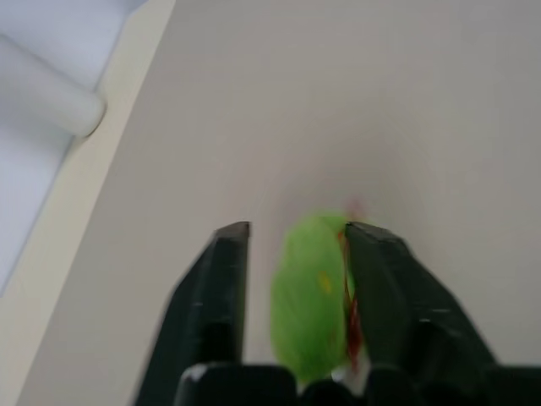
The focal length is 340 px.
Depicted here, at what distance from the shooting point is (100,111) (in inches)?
21.42

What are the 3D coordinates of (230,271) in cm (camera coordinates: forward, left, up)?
(7.3, 0.9, -1.4)

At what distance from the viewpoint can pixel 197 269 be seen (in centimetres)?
7.6

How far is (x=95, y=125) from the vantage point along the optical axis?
54.7 cm

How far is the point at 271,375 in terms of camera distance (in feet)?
0.19

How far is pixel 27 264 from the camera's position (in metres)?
0.49

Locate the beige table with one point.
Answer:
(338,101)

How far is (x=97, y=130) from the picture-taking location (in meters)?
0.53

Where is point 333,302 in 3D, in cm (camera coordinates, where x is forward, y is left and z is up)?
(10.6, -2.0, -3.1)

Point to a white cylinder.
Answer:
(43, 89)

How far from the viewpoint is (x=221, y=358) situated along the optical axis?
70 mm

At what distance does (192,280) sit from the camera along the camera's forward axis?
0.07 m
